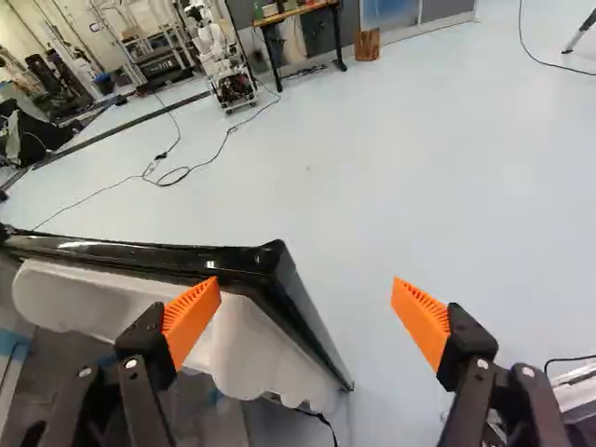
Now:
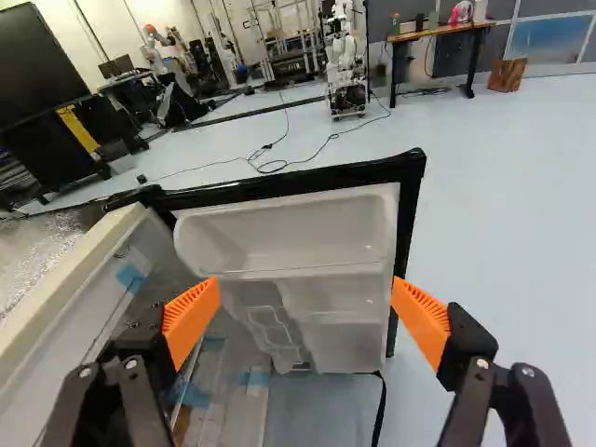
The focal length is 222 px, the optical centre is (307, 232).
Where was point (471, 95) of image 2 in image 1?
[344, 68]
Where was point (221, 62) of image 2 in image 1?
[74, 75]
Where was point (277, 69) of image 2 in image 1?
[146, 70]
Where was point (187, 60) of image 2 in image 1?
[29, 81]
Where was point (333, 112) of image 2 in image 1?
[224, 105]
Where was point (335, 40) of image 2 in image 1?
[200, 29]
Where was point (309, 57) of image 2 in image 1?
[180, 52]
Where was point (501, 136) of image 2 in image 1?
[376, 99]
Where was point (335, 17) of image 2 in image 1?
[192, 5]
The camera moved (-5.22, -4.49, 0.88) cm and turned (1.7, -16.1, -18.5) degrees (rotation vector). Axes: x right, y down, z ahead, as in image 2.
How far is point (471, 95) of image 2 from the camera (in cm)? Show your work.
In image 1: (344, 68)
Lens distortion: small
With the camera's turn undone = (344, 68) rotated by (-1.7, 16.1, 18.5) degrees = (468, 90)
Parallax in y = 90 - 95 = -5 px, too small to triangulate
Estimated depth ≈ 261.2 cm
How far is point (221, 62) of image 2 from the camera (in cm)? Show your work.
In image 1: (74, 75)
Lens distortion: too large to triangulate
Estimated depth ≈ 627.2 cm
